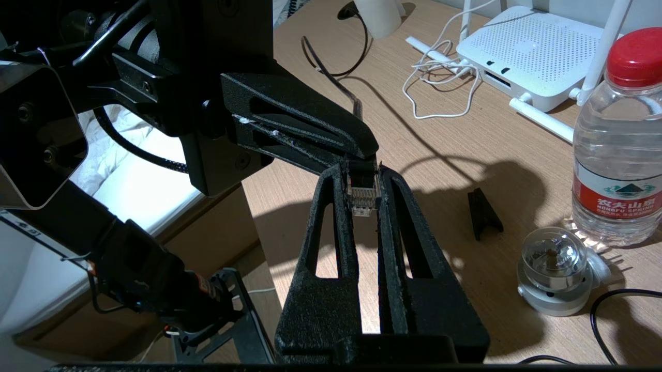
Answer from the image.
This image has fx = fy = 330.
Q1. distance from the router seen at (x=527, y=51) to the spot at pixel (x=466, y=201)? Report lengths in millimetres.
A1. 228 mm

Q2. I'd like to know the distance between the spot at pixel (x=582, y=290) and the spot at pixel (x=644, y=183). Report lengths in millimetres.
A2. 100 mm

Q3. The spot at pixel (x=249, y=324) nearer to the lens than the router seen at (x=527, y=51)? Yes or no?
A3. No

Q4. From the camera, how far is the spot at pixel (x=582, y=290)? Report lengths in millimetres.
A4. 277 mm

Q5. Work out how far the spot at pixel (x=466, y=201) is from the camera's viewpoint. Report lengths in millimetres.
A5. 414 mm

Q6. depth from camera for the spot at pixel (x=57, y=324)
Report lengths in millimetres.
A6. 1656 mm

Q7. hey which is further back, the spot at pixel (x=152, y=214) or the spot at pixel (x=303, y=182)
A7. The spot at pixel (x=152, y=214)

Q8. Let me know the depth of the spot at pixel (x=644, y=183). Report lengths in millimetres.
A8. 233 mm

